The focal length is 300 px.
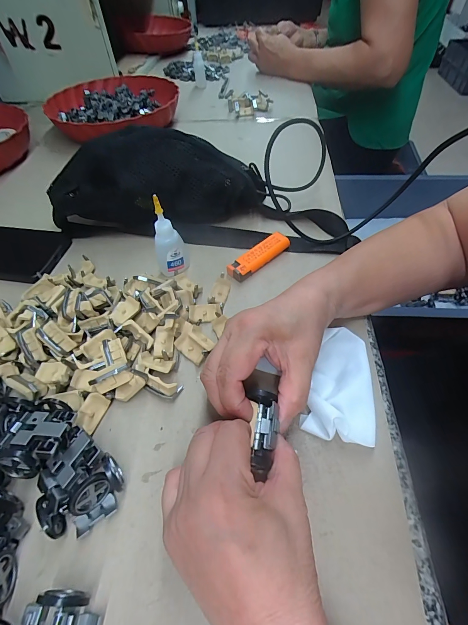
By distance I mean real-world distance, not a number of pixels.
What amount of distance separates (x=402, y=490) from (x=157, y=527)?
0.168 m

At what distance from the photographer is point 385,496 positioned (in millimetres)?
202

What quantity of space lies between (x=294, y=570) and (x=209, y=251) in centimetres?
30.4

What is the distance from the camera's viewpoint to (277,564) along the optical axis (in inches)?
5.31

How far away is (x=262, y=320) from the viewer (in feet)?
0.670

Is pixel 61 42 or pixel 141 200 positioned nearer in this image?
pixel 141 200

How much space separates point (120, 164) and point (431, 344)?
507mm

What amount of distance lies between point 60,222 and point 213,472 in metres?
0.357

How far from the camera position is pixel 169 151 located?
1.085ft

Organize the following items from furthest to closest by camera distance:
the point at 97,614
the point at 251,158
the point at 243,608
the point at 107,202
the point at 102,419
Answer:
the point at 251,158 > the point at 107,202 > the point at 102,419 > the point at 97,614 > the point at 243,608

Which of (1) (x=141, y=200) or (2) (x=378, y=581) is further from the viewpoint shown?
(1) (x=141, y=200)

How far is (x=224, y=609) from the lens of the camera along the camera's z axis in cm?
13.7

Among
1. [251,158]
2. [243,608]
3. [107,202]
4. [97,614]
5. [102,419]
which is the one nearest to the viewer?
[243,608]

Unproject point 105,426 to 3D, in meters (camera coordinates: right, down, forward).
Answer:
(-0.103, 0.092, 0.241)

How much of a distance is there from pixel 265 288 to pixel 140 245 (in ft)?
0.573

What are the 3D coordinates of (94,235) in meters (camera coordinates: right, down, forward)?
(-0.180, -0.099, 0.387)

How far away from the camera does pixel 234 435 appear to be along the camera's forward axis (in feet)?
0.548

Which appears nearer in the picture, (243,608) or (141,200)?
(243,608)

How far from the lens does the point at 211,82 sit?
723 millimetres

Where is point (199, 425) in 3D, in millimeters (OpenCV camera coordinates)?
(-28, 90, 238)

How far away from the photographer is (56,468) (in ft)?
0.648

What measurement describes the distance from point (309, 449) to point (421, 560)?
3.39 inches

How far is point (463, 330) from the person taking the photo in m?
0.461
